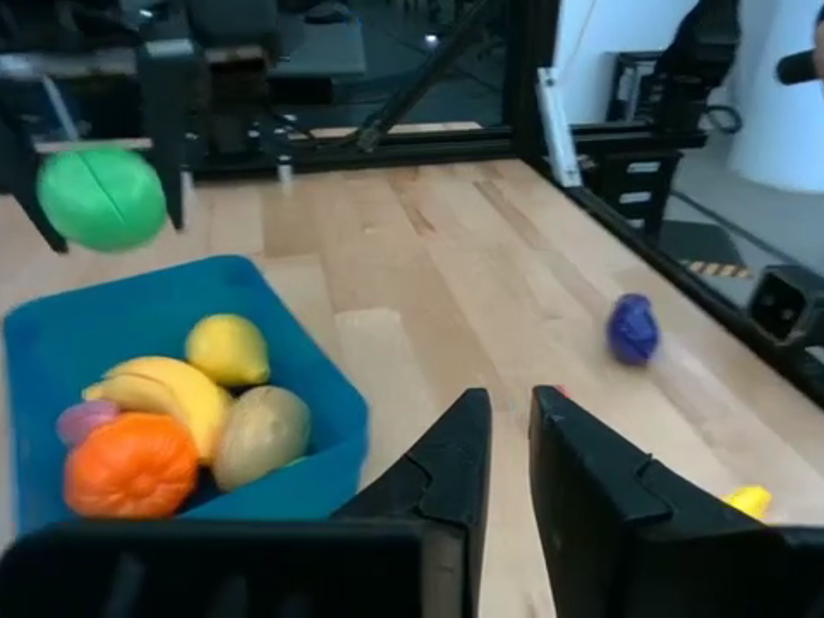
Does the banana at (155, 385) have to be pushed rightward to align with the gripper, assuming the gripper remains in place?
yes
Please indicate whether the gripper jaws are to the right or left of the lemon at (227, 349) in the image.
right
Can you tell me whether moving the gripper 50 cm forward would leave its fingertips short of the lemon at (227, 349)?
no
